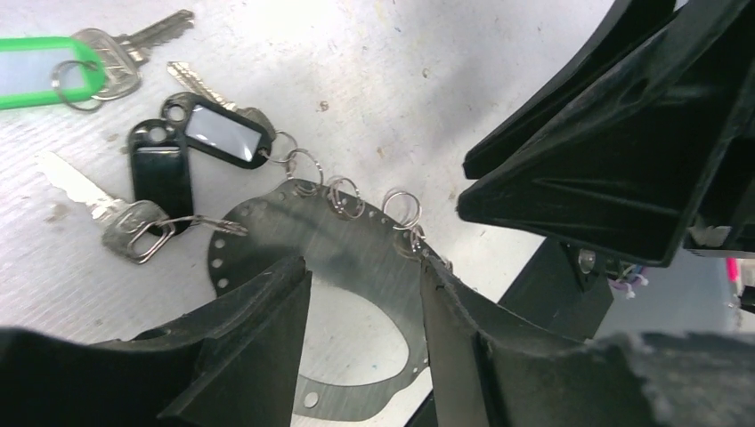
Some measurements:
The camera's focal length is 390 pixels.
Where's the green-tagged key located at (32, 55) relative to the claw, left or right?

left

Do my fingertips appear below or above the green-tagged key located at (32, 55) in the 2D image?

below

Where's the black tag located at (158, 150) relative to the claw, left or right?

left

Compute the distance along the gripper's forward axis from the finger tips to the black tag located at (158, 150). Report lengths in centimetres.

3.9 cm

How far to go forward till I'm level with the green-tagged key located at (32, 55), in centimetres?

4.7 cm

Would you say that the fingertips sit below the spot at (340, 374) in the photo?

no

